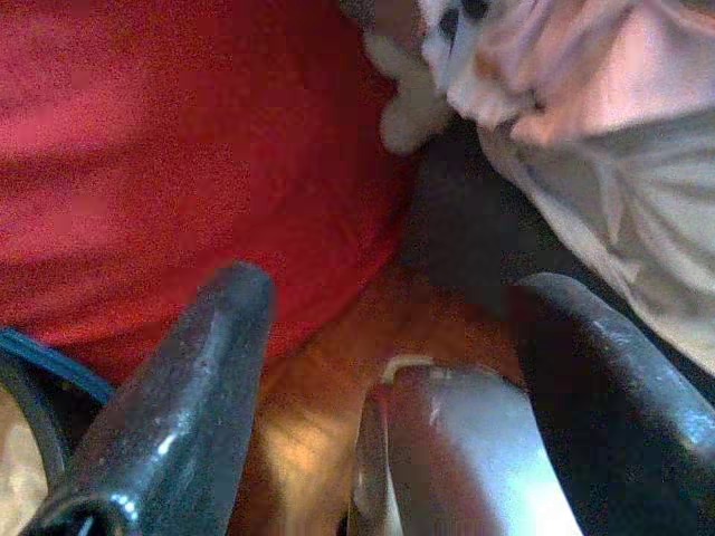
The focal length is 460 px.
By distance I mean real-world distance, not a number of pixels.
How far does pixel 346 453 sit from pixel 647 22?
0.465m

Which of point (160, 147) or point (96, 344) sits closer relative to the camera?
point (160, 147)

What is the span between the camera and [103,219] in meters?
0.257

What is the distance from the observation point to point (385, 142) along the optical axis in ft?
1.647

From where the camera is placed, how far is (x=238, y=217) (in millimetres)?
342

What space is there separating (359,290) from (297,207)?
0.173m

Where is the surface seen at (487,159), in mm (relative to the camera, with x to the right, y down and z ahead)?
(107, -89, 365)

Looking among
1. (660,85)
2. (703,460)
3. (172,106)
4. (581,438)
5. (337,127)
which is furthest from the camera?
(337,127)

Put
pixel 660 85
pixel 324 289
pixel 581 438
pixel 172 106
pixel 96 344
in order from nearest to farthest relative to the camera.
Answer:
pixel 581 438
pixel 660 85
pixel 172 106
pixel 96 344
pixel 324 289

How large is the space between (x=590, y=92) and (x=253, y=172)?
0.228 meters

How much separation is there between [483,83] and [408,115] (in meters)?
0.213

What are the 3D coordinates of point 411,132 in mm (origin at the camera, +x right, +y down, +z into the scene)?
(59, -145, 479)

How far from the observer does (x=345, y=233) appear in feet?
1.573

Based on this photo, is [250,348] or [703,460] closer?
[703,460]

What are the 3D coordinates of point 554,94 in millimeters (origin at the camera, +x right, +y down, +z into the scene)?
(96, -84, 215)

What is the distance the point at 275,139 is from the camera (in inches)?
13.35

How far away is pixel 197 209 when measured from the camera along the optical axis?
0.305 m

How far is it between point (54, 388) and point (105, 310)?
0.181 feet

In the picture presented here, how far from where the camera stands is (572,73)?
20.1cm

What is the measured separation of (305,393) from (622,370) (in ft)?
1.612

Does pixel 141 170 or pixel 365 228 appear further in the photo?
pixel 365 228

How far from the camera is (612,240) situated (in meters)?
0.309

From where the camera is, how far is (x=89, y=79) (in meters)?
0.209
